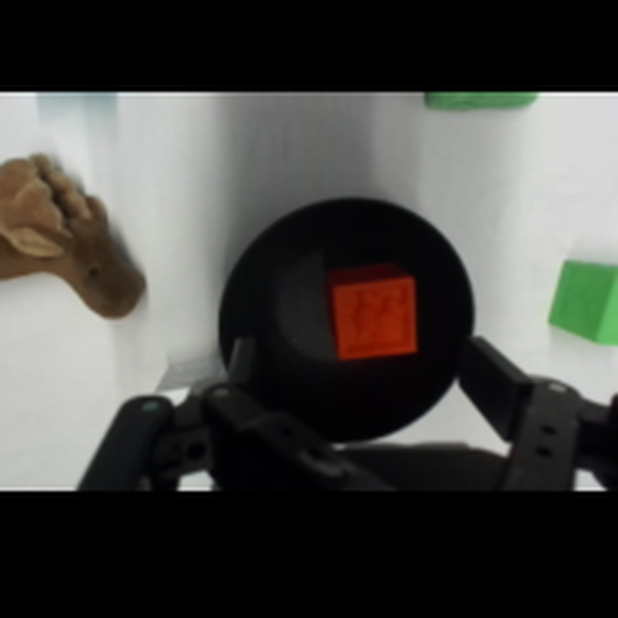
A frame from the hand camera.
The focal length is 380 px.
Estimate the distance that separates the surface at <137, 245> and the surface at <191, 432>. Use centimetres. Round it. Answer: Around 24 cm, point to point.
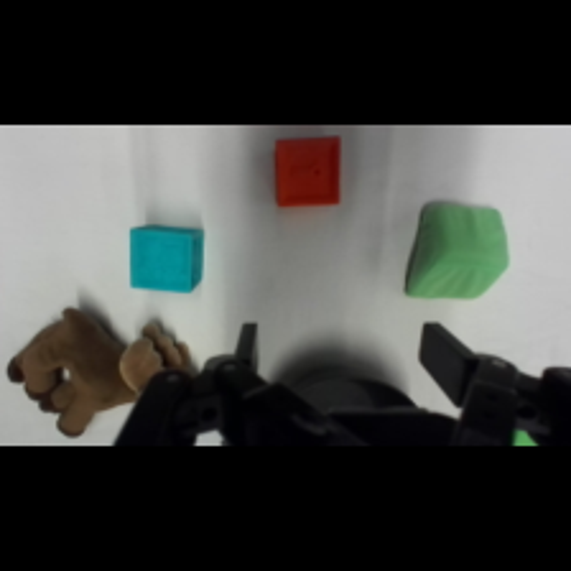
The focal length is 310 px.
Estimate the distance that separates the surface at <95, 207> and the surface at <187, 342>. Use centimetres. Round it. Answer: Around 17 cm, point to point.
